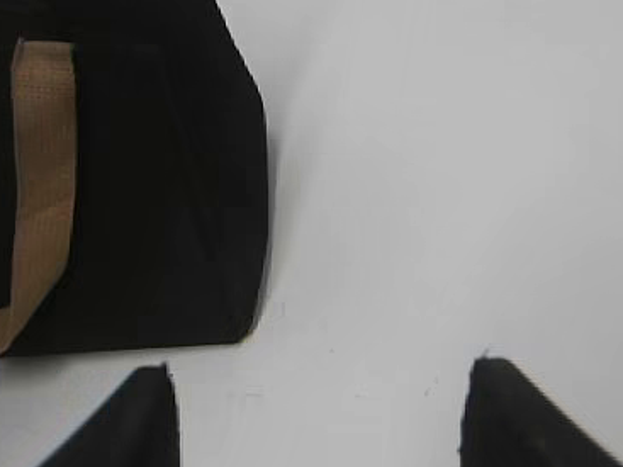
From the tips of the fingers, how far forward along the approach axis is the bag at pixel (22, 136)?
25.2 cm
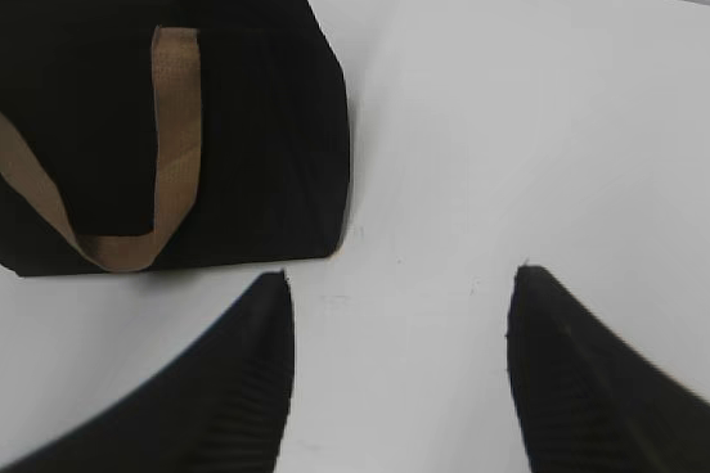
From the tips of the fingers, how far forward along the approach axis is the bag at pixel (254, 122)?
26.0 cm
